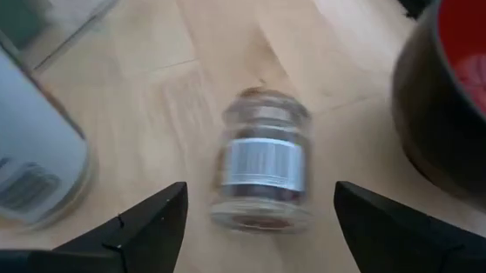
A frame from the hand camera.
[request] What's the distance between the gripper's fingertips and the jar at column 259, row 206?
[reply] 0.5 cm
